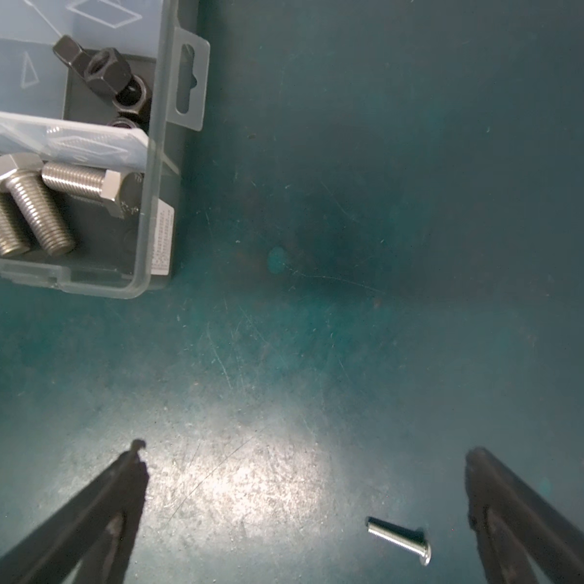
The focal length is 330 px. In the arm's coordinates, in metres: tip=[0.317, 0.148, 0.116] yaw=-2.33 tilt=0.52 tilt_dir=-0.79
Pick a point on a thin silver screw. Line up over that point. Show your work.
Thin silver screw: pixel (399, 538)
Where the gripper would land: (297, 381)
Gap right in the picture ≈ 0.061 m
Gap up in the picture ≈ -0.089 m
Picture right, in the arm's axes = (cos(yaw), sin(yaw)) = (cos(-2.33), sin(-2.33)) = (-0.688, -0.725)
Picture up, in the arm's axes = (-sin(yaw), cos(yaw)) = (0.725, -0.688)
Move = gap right · picture right + gap up · picture up = 0.061 · (-0.688, -0.725) + (-0.089) · (0.725, -0.688) = (-0.106, 0.017) m
New position = tip + move = (0.317, 0.148) + (-0.106, 0.017) = (0.211, 0.165) m
Length of the move = √((-0.106)² + 0.017²) = 0.107 m
Lined up before moving (within 0.02 m)? 0.107 ≥ 0.02, so no
